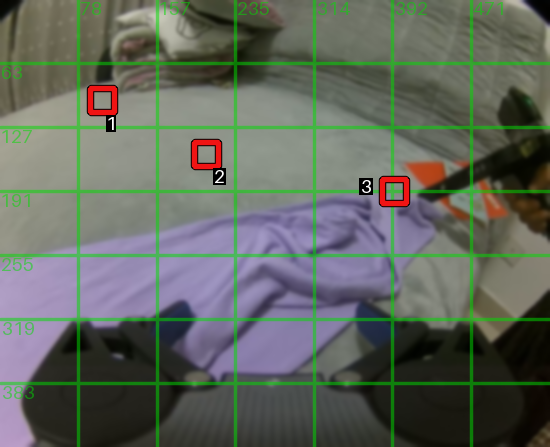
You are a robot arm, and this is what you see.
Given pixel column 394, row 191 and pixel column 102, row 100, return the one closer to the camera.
Pixel column 394, row 191.
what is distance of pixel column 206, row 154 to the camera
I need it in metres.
0.327m.
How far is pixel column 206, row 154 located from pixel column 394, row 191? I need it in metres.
0.267m.
